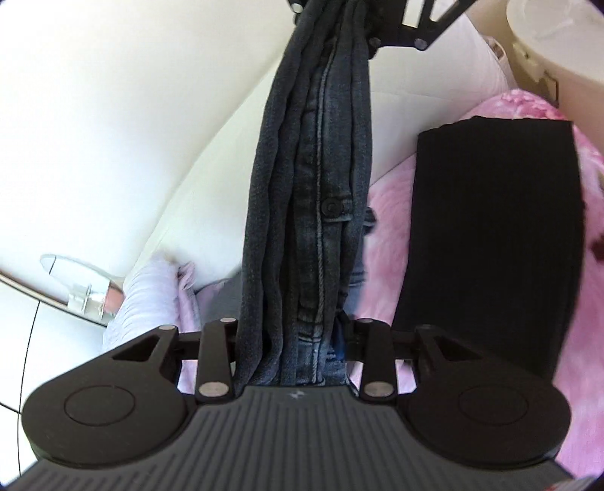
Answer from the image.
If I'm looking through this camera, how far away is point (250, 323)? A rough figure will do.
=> 10 centimeters
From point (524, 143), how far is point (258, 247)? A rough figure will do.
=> 35 centimeters
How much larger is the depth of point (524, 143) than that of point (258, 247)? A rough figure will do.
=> 14 centimeters
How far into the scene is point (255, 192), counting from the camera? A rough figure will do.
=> 10 centimeters
